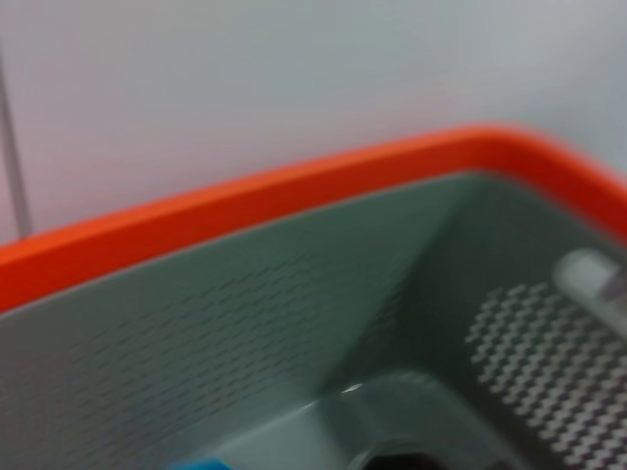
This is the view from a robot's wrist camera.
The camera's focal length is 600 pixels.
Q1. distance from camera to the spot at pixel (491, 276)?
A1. Roughly 358 mm.

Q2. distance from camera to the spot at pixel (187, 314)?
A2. Roughly 290 mm.

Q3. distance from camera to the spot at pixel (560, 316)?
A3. Roughly 336 mm.

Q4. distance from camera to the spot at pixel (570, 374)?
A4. Roughly 340 mm.

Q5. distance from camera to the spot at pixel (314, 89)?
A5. Roughly 283 mm.

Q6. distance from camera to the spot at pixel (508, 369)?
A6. Roughly 371 mm.

